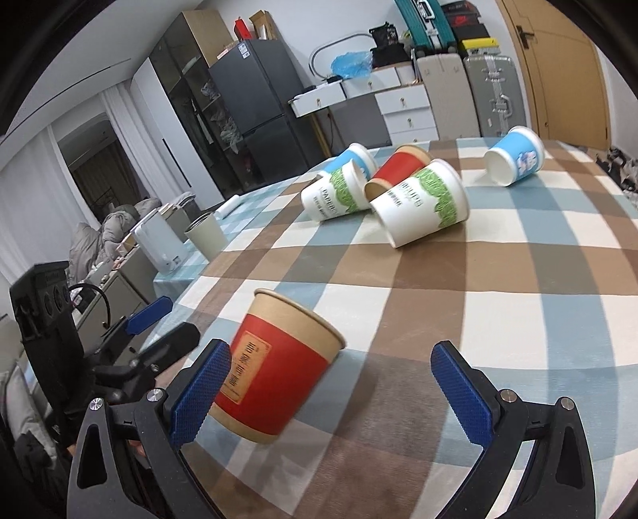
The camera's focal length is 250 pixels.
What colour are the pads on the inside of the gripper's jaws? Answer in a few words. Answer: Dark blue
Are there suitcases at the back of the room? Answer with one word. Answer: Yes
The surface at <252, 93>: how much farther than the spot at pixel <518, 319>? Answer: about 143.2 centimetres
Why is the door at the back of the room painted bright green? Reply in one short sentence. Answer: The door isn't green; it's a light wood brown.
